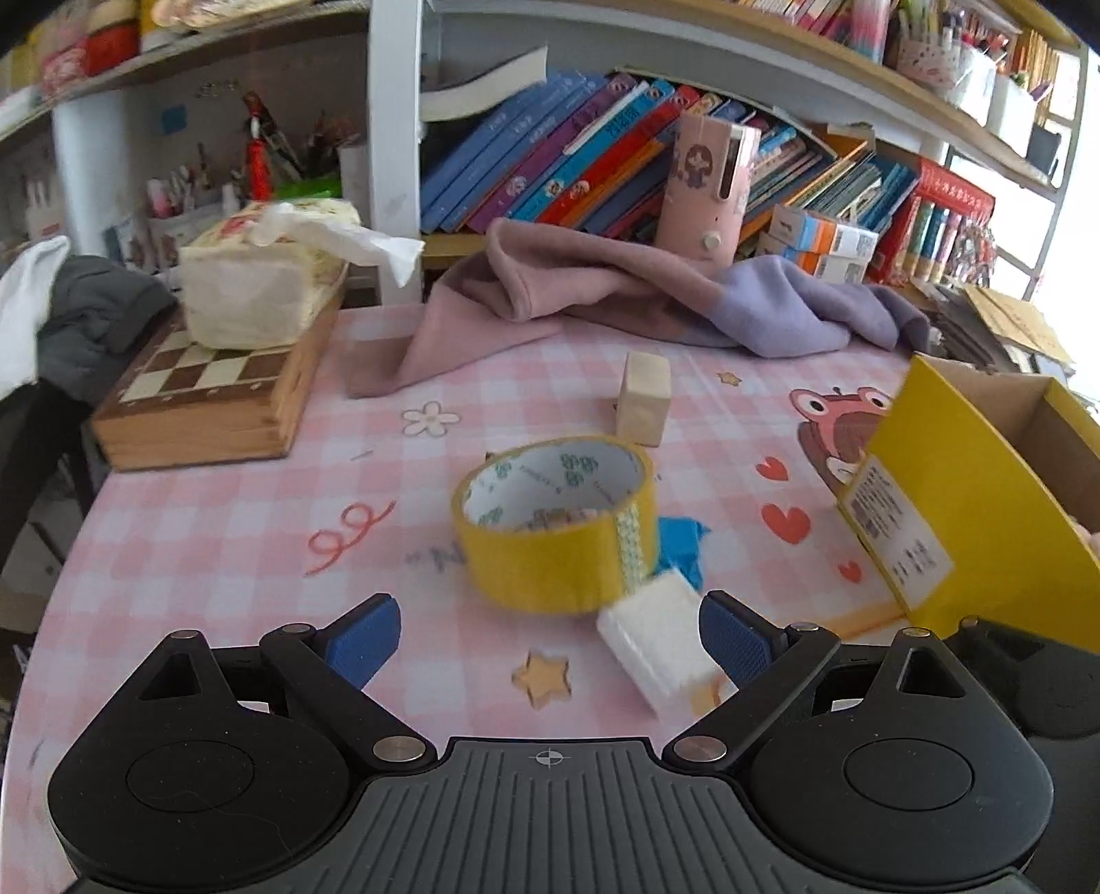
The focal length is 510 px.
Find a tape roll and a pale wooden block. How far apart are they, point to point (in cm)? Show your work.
Tape roll: at (558, 531), depth ≈ 19.0 cm
Pale wooden block: at (642, 399), depth ≈ 30.6 cm
Difference in the image plane ≈ 8.4 cm
Depth difference = 30.6 − 19.0 = 11.6 cm
Distance = √(difference in the image plane² + depth difference²) = √(8.4² + 11.6²) = 14.3 cm
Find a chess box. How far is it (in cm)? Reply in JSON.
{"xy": [207, 399], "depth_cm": 25.2}
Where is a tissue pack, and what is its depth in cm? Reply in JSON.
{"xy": [268, 288], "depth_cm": 26.0}
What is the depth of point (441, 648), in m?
0.215
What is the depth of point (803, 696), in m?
0.073
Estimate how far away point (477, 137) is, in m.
0.428
